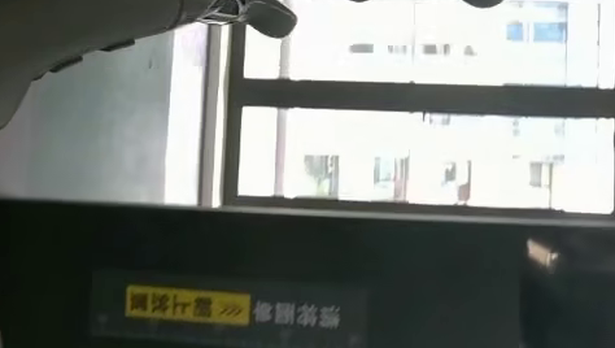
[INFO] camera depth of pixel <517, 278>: 13.3 in
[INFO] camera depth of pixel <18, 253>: 16.6 in
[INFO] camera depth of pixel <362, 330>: 14.3 in
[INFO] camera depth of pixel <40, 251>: 16.5 in
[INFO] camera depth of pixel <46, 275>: 16.5 in
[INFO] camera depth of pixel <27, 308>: 16.6 in
